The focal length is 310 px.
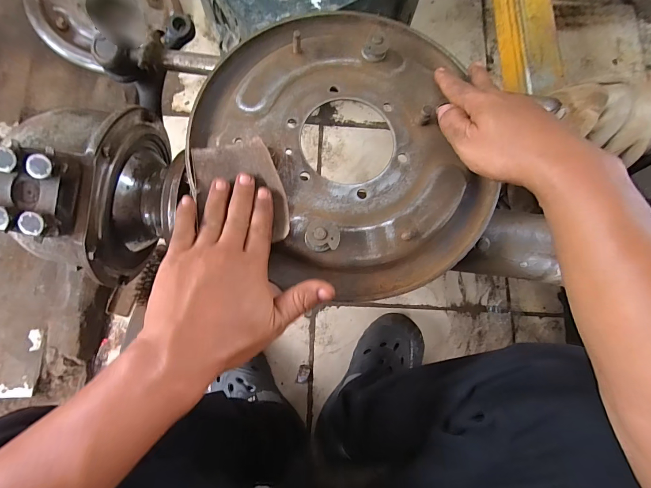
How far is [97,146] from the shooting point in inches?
10.33

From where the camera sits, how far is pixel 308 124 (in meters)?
0.699

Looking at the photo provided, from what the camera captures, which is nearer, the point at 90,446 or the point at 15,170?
the point at 90,446

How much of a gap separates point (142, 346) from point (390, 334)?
458mm

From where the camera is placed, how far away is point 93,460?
0.164m

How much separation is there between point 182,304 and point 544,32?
29.37 inches

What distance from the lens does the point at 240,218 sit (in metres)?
0.265

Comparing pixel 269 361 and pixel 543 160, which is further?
pixel 269 361

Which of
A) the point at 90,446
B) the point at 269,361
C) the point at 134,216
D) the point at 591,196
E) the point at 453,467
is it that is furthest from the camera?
the point at 269,361

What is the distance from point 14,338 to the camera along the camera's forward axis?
0.559m

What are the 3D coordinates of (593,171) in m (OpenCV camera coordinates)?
(0.178, -0.049, 0.213)

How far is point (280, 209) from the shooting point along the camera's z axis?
0.287 metres

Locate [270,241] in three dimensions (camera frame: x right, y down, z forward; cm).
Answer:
(-4.8, -0.2, 26.8)

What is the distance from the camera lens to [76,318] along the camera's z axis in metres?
0.564

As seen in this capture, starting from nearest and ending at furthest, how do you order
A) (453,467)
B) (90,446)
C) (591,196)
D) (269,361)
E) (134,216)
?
(90,446) < (591,196) < (453,467) < (134,216) < (269,361)

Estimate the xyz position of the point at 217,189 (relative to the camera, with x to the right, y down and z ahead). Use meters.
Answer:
(-0.097, -0.049, 0.277)

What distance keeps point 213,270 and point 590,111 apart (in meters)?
0.407

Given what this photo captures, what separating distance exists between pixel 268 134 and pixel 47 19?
670 mm

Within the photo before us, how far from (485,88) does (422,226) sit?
147 mm

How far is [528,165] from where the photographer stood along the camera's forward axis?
0.232m

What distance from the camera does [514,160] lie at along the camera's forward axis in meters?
0.239

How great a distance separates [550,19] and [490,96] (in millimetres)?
502

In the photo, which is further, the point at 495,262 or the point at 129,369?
the point at 495,262
